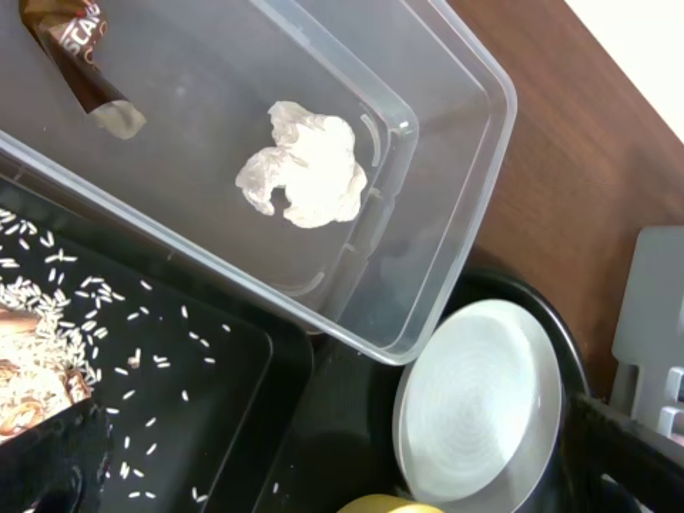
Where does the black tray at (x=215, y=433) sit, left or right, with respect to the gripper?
Aligning the TCP with the black tray at (x=215, y=433) requires a shift to the left.
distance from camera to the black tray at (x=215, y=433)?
The camera's distance to the black tray at (x=215, y=433) comes out to 28.5 cm.
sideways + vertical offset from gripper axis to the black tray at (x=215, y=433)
To line the gripper up with the black tray at (x=215, y=433) in its own frame, it should move 7.5 cm left and 15.1 cm down.
